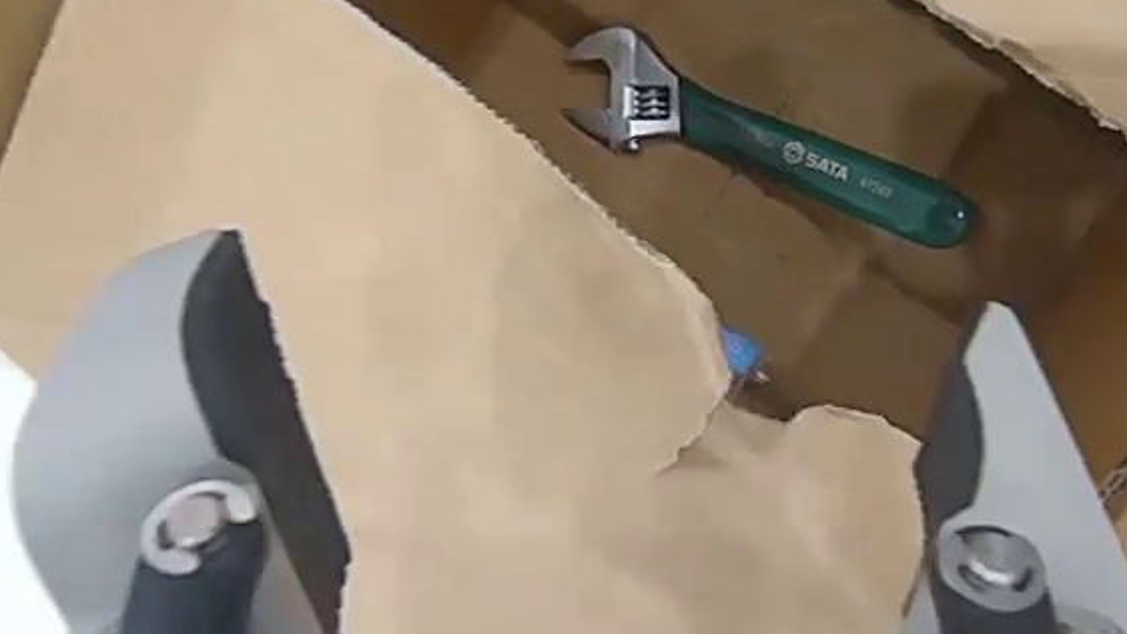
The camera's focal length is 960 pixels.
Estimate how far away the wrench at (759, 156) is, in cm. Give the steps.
Actual size ≈ 13.3 cm
Opposite edges: (609, 82), (942, 247)
Size in the image = sqrt((942 - 609)^2 + (247 - 82)^2) = 372 px
Distance = focal length * actual size / size in the image = 960 * 13.3 / 372 = 34.3 cm
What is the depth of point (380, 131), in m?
0.197
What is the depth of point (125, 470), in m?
0.084
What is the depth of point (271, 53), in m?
0.201
